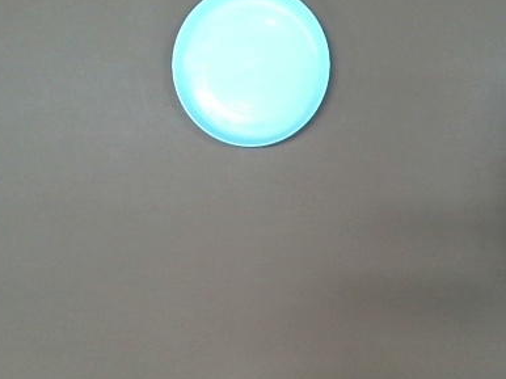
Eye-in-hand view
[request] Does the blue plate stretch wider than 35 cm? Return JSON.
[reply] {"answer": false}
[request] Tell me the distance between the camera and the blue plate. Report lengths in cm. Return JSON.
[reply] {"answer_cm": 60.2}
